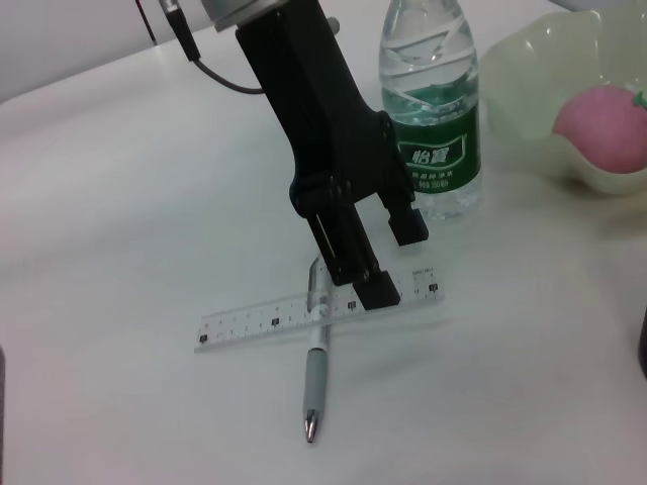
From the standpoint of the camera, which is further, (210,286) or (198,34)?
(198,34)

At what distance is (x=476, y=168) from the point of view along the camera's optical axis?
408 mm

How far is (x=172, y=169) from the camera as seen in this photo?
555 millimetres

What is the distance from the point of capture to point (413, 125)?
0.373 meters

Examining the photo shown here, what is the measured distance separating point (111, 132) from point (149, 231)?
0.190 meters

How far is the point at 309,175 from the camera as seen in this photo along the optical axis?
0.927ft

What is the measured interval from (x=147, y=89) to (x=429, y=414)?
0.521m

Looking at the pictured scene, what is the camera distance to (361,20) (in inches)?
27.94

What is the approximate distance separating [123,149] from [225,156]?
0.117m

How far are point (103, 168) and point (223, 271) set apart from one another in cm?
21.8

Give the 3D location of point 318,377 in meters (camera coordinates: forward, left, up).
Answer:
(0.342, 0.006, -0.075)

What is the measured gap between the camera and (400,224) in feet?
1.170

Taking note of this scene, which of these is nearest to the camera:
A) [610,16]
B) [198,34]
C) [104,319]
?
[104,319]

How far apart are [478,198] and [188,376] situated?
227 mm

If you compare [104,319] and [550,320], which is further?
[104,319]

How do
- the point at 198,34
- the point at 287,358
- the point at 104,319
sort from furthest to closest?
the point at 198,34, the point at 104,319, the point at 287,358

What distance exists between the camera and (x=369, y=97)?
1.894ft

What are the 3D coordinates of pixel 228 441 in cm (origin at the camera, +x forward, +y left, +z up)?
(33.2, 5.5, -10.6)

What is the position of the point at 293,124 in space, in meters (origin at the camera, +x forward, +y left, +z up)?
(0.274, 0.016, 0.053)

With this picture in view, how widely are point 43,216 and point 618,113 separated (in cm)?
45.8

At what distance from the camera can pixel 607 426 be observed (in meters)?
0.296

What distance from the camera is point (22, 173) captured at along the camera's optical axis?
23.78 inches
